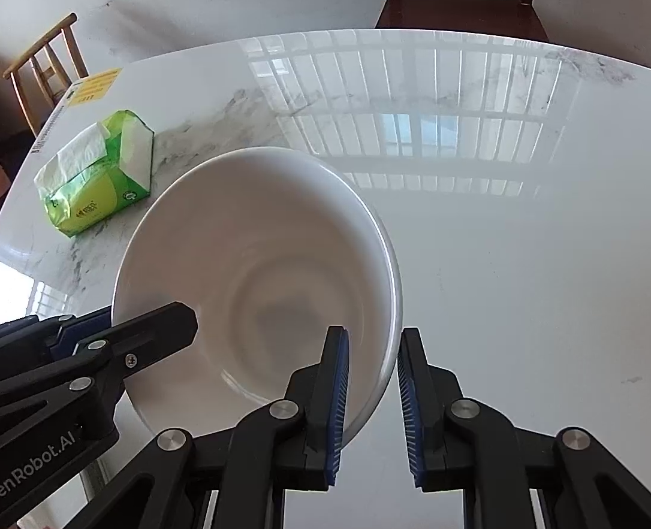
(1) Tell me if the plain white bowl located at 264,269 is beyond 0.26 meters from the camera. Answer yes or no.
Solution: No.
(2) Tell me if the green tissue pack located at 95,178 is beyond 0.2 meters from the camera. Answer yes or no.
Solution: Yes.
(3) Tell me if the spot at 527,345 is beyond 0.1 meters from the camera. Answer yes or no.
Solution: Yes.
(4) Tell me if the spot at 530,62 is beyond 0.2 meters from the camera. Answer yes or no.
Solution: Yes.
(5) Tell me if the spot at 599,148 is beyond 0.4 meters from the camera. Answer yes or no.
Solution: No.
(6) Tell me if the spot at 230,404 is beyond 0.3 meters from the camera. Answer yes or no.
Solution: No.
